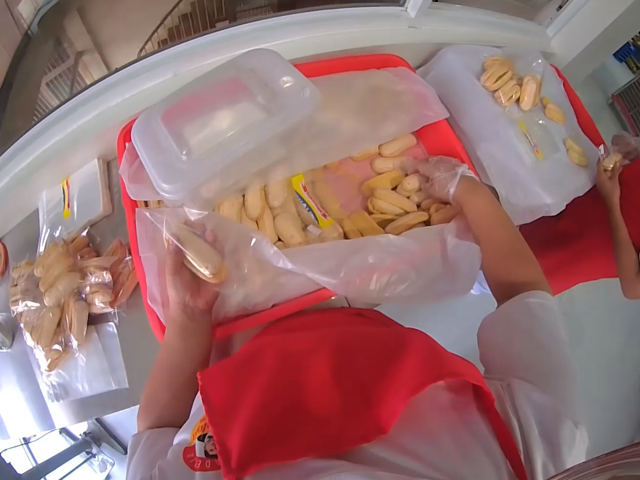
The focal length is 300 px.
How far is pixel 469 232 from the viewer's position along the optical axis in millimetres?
450

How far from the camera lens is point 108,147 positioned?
0.492 m

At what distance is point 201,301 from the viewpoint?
36.0 cm

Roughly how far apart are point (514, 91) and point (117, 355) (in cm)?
106.5

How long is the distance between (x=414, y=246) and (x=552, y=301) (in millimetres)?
214

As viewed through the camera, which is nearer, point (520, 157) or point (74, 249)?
point (74, 249)

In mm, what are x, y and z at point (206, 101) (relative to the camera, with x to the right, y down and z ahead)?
(-179, -218, 409)

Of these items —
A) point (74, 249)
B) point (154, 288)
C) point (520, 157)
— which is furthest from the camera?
point (520, 157)

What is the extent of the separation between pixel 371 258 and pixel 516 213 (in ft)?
1.383

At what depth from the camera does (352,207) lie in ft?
1.775

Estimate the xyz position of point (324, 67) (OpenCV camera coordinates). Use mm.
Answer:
(4, -355, 539)

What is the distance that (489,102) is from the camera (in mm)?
574

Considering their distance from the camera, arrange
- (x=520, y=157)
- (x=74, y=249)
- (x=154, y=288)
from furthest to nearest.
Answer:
(x=520, y=157), (x=74, y=249), (x=154, y=288)

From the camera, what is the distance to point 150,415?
0.289 meters

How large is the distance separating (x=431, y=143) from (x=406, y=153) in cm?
6.1

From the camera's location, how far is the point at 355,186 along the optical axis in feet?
1.820

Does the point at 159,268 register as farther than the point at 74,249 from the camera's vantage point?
No

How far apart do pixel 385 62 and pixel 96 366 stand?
860 millimetres

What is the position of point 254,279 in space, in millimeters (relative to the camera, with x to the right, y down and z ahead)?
(-94, 56, 418)

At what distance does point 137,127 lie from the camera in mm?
338

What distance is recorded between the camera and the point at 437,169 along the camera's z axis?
0.488m

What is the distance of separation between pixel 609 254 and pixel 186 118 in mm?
1108
